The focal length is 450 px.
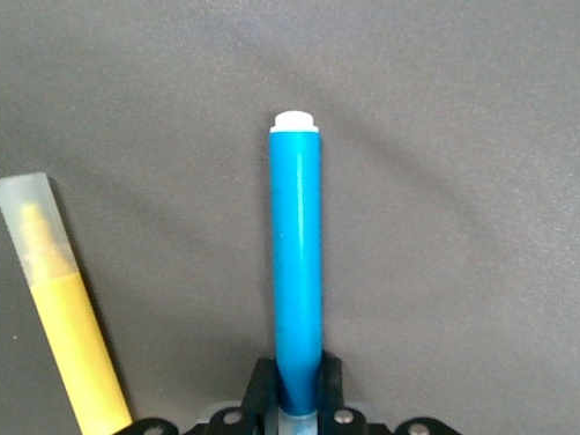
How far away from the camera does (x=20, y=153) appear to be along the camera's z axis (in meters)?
0.16

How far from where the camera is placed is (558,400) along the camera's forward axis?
15.1cm

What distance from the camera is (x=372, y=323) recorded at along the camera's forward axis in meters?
0.15

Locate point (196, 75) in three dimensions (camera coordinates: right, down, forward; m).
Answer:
(-0.030, -0.046, 0.149)

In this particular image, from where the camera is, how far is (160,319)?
0.16 metres

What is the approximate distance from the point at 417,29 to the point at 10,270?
16.0 centimetres

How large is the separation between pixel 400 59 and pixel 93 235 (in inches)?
4.66

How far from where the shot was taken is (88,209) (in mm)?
156

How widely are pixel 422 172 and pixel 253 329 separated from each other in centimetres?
7.9

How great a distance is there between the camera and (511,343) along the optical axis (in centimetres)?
15.1

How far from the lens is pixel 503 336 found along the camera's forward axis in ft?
0.49

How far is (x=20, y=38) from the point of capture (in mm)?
152

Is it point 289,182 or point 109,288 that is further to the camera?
point 109,288

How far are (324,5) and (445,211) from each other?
7.8 cm

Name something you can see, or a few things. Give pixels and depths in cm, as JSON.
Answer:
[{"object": "blue marker", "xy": [294, 278], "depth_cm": 14.0}]

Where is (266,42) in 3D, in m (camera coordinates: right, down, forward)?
(-0.007, -0.056, 0.146)
